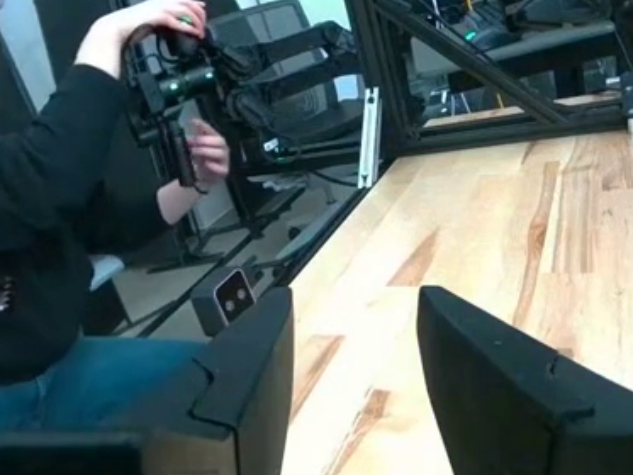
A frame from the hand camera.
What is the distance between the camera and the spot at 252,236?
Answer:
Around 3.021 m.
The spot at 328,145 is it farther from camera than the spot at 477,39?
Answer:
Nope.
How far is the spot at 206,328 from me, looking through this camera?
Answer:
About 0.462 m.
